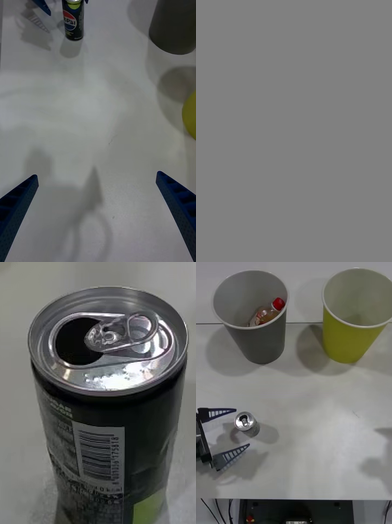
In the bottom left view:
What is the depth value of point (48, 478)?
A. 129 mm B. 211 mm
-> B
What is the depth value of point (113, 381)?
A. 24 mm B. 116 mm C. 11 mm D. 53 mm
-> B
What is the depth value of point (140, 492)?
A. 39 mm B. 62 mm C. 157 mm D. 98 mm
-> C
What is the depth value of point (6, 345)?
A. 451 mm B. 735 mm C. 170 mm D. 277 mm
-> D
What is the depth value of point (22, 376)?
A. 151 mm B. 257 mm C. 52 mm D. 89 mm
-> B
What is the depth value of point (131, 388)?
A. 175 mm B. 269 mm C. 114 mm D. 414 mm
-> C
